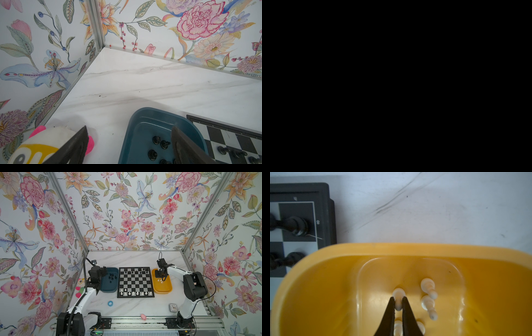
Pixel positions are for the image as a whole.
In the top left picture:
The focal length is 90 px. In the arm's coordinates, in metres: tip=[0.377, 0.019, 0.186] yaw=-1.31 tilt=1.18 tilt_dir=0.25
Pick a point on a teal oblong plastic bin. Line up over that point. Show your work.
Teal oblong plastic bin: pixel (141, 112)
Spot straight below the gripper: (126, 148)
Error right in the picture ≈ 0.038 m
Error up in the picture ≈ 0.070 m
Picture right, in the arm's axes = (cos(yaw), sin(yaw)) = (cos(-1.31), sin(-1.31)) = (0.258, -0.966)
Picture up, in the arm's axes = (-sin(yaw), cos(yaw)) = (0.966, 0.258)
Move = error right * picture right + error up * picture up = 0.038 * (0.258, -0.966) + 0.070 * (0.966, 0.258) = (0.077, -0.019) m
Target = tip + move = (0.377, 0.019) + (0.077, -0.019) = (0.454, 0.000) m
Length of the move = sqrt(0.077^2 + (-0.019)^2) = 0.079 m
Lined up before the move (within 0.02 m)? 0.079 >= 0.02, so no
